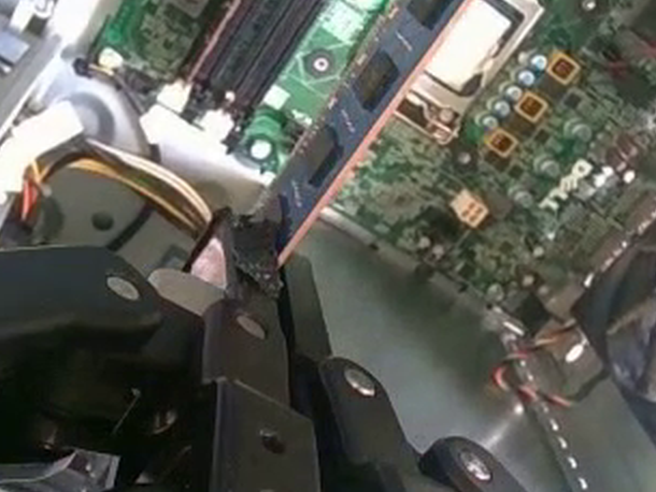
1. closest to cam between the ram seen at (386,82) and the spot at (555,84)?
The ram seen at (386,82) is nearer the lens.
2. From the camera, how far is the spot at (407,117)?
Its depth is about 36.4 cm.
3. What is the direct line distance between the ram seen at (386,82) and the spot at (452,153)?
I get 22.2 cm.
4. 90 cm — is the spot at (452,153) closer than that to the camera?
Yep
5. Estimate the distance that separates the spot at (22,228) and the spot at (465,50).
It comes to 18.7 cm.
6. What distance is the spot at (465,50) from the camera at?
I'd say 35.1 cm.
7. Estimate the camera's range to the spot at (332,5).
About 34.4 cm.
8. Estimate the camera's range to the spot at (22,228).
Its depth is about 31.7 cm.
